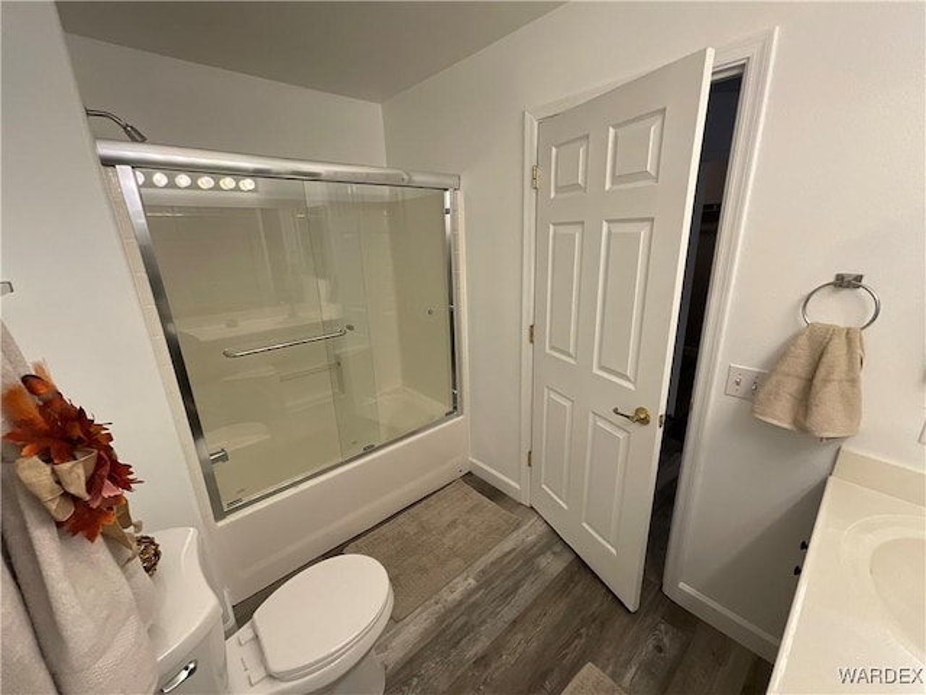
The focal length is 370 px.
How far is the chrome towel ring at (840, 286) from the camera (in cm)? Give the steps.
Edge pixels: (800, 305), (881, 305)
True size ≈ 20.3 cm
Size in pixels = 881 - 800 = 81 px
Distance = focal length × true size / size in pixels = 370 × 20.3 / 81 = 92.7 cm
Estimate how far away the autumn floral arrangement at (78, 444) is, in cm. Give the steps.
Edge pixels: (2, 389), (129, 544)
True size ≈ 27.2 cm
Size in pixels = √((129 - 2)² + (544 - 389)²) = 200 px
Distance = focal length × true size / size in pixels = 370 × 27.2 / 200 = 50.3 cm
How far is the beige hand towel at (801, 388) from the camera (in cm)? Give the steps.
Edge pixels: (816, 322), (816, 437)
True size ≈ 29.4 cm
Size in pixels = 437 - 322 = 115 px
Distance = focal length × true size / size in pixels = 370 × 29.4 / 115 = 94.6 cm
